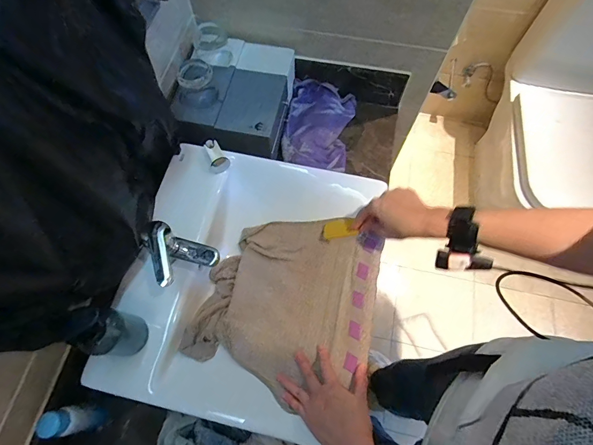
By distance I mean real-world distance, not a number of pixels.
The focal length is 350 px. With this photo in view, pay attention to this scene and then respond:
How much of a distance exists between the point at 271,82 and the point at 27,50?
0.500m

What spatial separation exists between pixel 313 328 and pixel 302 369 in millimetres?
72

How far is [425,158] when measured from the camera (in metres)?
1.704

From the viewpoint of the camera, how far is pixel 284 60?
2.774 ft

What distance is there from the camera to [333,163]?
0.833 metres

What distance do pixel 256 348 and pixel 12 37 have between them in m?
0.535

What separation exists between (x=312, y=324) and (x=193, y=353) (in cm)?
21.3

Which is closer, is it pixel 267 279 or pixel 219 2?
pixel 267 279

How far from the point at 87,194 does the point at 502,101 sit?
152.1cm

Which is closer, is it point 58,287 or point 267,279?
point 58,287

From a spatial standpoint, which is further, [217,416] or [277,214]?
[277,214]

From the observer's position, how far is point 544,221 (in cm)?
42.3

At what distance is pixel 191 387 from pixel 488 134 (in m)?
1.583

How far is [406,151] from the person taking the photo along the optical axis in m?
1.731

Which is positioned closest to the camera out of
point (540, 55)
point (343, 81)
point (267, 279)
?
point (267, 279)

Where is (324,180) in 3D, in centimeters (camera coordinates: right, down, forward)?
(5.6, -8.5, 70.5)

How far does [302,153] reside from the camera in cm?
81.6

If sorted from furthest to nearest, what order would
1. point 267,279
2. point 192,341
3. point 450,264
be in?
point 267,279, point 192,341, point 450,264

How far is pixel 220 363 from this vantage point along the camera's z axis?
59.2cm

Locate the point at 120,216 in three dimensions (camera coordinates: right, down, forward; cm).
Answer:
(-27.1, -0.9, 52.4)

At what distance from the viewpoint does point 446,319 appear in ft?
4.584

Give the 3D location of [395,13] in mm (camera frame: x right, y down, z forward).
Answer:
(198, -418, 700)

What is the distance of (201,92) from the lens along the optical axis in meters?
0.756
